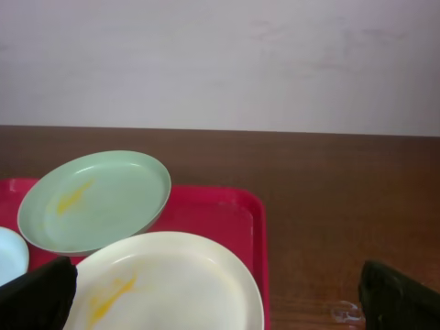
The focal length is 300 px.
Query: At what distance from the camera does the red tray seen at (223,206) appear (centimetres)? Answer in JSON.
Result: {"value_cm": 40.4}
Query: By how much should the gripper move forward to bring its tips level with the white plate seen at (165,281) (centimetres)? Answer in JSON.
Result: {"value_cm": 14.5}
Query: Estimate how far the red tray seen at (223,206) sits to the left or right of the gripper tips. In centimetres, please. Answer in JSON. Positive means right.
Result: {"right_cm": 0.8}
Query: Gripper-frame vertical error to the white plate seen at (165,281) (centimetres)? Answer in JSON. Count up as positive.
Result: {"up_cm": -15.6}
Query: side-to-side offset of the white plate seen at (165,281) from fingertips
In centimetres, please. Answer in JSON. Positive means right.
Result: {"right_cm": -5.0}
